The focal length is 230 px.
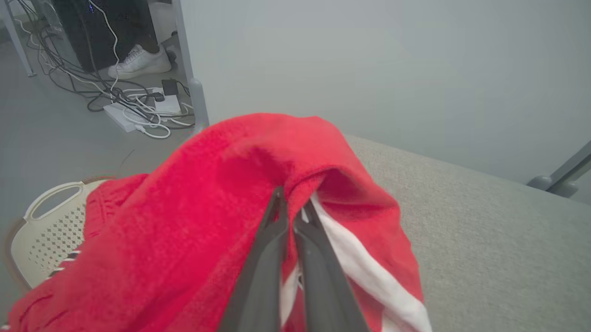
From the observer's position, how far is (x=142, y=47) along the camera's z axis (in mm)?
1163

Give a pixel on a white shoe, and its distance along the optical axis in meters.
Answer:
(140,61), 1.166 meters

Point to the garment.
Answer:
[220,185]

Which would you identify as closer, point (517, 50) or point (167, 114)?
point (517, 50)

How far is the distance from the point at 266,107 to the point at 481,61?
496 millimetres

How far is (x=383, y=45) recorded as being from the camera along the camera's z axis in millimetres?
477

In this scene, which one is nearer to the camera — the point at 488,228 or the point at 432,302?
the point at 432,302

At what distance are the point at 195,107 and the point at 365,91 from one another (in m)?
0.53

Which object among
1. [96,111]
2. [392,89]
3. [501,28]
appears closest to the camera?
[501,28]

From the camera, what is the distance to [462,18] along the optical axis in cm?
41.0

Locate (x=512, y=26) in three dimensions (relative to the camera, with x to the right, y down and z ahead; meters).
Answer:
(0.381, -0.247, 0.390)

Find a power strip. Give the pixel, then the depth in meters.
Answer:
[121,119], 0.894 meters

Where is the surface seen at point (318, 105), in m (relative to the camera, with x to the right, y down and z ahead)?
(0.060, -0.158, 0.610)

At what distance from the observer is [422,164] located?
0.30 meters

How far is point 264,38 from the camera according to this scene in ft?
1.79

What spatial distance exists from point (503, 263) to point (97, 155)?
1.04m

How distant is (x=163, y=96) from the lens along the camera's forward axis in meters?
1.02

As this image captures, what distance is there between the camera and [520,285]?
176 mm

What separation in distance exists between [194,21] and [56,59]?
1.08 meters

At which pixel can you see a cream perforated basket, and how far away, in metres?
(47, 222), 0.435 metres

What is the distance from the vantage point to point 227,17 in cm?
54.1
